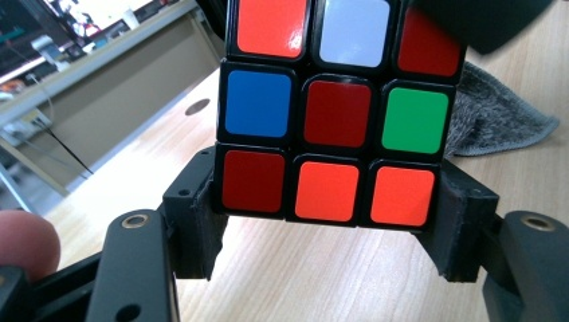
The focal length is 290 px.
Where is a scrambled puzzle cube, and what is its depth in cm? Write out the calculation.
Pixel: (342, 67)
Edge pixels: (219, 100), (448, 119)
Apparent size = √((448 - 219)² + (119 - 100)²) = 230 px
Physical size ≈ 6.0 cm
Depth = focal length · physical size / apparent size = 290 · 6.0 / 230 = 7.6 cm
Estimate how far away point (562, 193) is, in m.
0.162
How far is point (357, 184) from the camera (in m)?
0.080
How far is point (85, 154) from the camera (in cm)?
137.1
